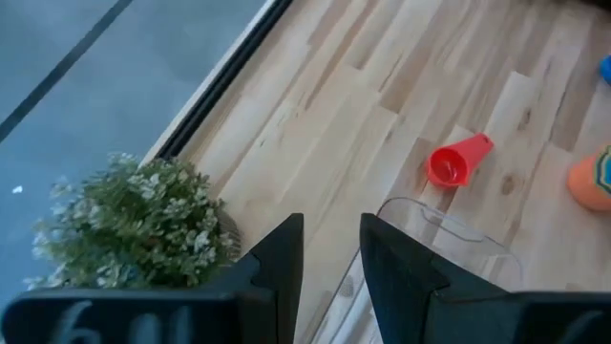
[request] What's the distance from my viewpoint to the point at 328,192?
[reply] It's 473 mm away.
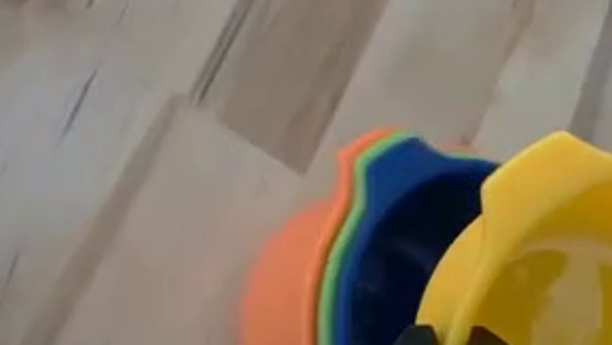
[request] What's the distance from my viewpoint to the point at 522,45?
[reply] It's 255 mm away.
